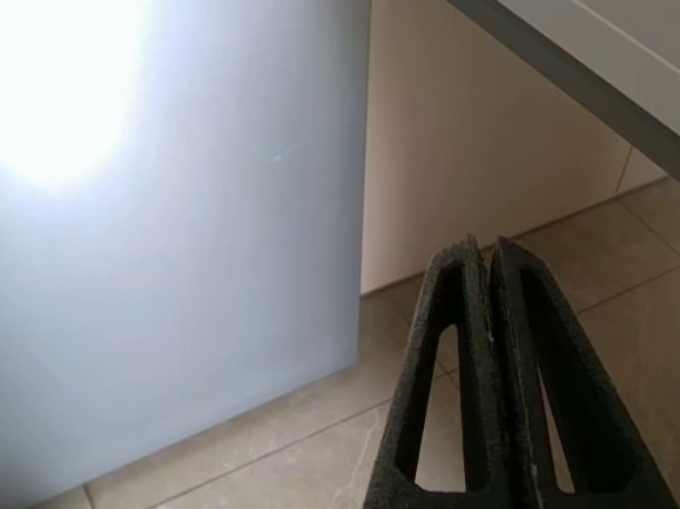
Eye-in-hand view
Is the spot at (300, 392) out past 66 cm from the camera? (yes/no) Yes.
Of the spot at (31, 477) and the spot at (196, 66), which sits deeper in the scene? The spot at (31, 477).
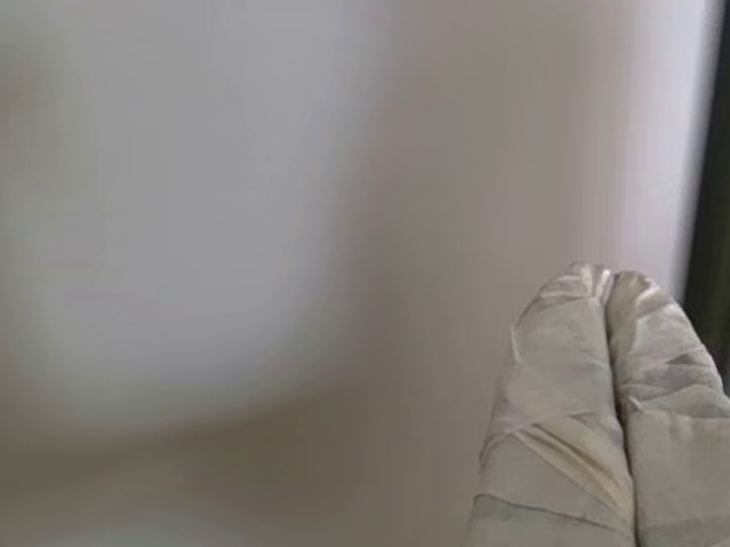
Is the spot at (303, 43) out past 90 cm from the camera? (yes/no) No.
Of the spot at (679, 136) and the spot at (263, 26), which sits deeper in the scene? The spot at (679, 136).
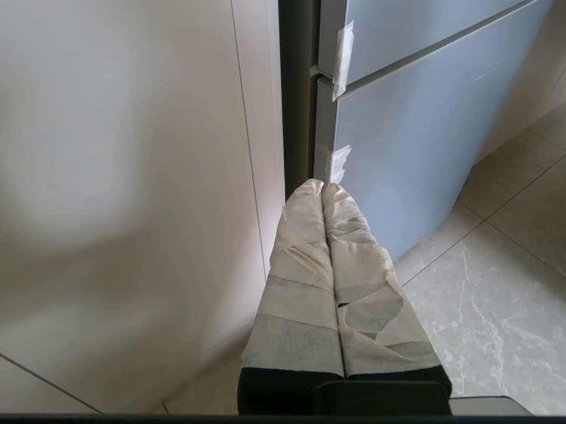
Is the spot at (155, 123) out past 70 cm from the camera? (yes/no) No.
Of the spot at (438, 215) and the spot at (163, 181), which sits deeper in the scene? The spot at (438, 215).
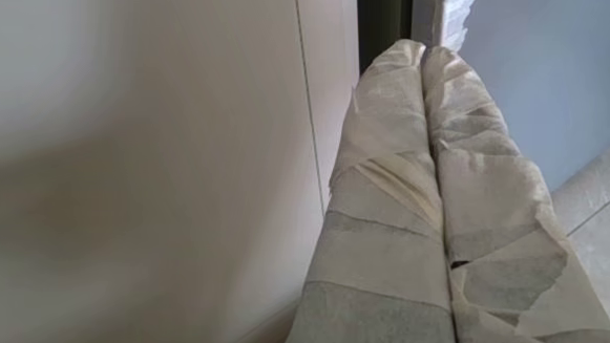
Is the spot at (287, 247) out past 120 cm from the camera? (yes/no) No.
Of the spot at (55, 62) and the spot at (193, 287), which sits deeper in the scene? The spot at (193, 287).
